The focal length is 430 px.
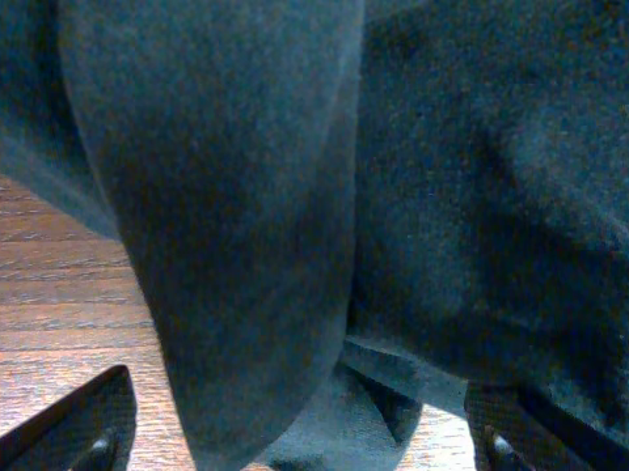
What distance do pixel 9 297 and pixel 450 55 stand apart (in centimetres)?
13.6

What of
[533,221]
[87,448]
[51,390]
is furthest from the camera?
[51,390]

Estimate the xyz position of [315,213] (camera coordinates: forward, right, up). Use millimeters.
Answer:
(96, 0, 5)

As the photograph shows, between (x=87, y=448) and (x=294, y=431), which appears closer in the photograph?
(x=87, y=448)

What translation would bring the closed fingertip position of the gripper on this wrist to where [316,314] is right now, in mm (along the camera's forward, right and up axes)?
(4, 4, 15)

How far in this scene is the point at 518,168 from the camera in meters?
0.10

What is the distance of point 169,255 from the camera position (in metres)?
0.09

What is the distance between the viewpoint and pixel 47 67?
96mm

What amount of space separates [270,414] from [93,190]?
0.223 ft

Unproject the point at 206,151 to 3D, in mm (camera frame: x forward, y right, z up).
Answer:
(84, -22, 17)

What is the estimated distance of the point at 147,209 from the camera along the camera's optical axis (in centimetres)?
8.6

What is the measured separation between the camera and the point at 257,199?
8.8 cm

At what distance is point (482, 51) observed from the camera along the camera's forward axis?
0.10 m

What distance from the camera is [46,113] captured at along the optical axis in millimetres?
97

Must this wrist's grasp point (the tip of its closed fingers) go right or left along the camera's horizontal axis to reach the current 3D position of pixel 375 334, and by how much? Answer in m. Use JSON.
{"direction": "right", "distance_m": 0.018}

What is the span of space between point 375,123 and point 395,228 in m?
0.03

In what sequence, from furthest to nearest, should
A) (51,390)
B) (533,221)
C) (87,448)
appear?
(51,390) > (533,221) > (87,448)

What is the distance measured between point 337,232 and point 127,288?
0.06 m

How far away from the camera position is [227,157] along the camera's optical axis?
0.279 ft

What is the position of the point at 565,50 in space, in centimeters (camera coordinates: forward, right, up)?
(10.2, 6.0, 4.4)

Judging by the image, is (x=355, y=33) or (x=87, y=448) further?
(x=355, y=33)

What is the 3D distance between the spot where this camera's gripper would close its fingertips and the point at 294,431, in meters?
0.02

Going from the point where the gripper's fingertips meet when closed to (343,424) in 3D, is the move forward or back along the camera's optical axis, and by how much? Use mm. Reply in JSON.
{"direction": "forward", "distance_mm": 21}

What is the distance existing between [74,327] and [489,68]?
5.17 inches

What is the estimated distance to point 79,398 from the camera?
0.07 metres

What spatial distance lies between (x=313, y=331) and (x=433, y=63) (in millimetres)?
70

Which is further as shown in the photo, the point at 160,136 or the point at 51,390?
the point at 51,390
